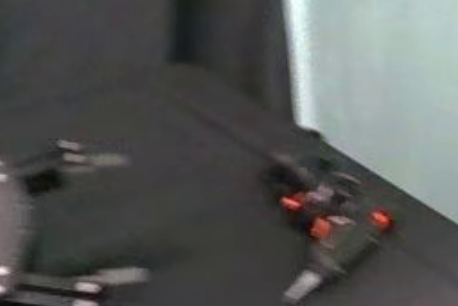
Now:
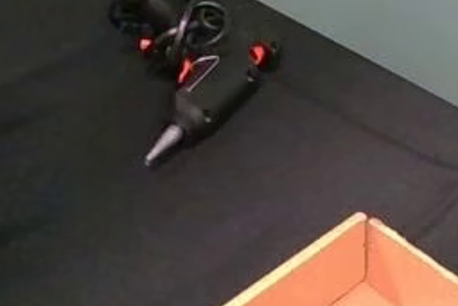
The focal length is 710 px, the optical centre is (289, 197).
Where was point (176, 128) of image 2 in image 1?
[314, 274]
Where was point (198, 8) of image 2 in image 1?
[336, 178]
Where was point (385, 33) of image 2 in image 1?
out of view
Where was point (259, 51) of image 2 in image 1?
[380, 217]
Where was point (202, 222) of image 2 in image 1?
out of view
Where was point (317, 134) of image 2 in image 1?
[428, 290]
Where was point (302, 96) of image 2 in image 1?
[415, 257]
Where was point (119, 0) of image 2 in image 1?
[271, 166]
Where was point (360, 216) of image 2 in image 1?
out of view
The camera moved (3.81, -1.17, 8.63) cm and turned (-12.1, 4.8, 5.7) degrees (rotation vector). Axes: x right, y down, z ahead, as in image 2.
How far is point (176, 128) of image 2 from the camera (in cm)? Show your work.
In image 1: (314, 274)
Lens distortion: small
Corrected for the turn = (314, 274) rotated by (12.1, -4.8, -5.7) degrees = (254, 124)
Shift in x = 254 - 176 = 78 px
Pixels from centre = 254 - 289 = -35 px
Depth = (focal length * move right - pixels from centre * move ahead) / shift = (710 * 3.81 - (-35) * 8.63) / 78 = (2705.1 - (-302.05)) / 78 = 3007.15 / 78 = 38.6 cm
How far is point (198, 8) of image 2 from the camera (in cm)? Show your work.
In image 1: (336, 178)
Lens distortion: small
Corrected for the turn = (336, 178) rotated by (12.1, -4.8, -5.7) degrees = (267, 23)
Shift in x = 267 - 198 = 69 px
Pixels from centre = 267 - 289 = -22 px
Depth = (focal length * move right - pixels from centre * move ahead) / shift = (710 * 3.81 - (-22) * 8.63) / 69 = (2705.1 - (-189.86)) / 69 = 2894.96 / 69 = 42.0 cm
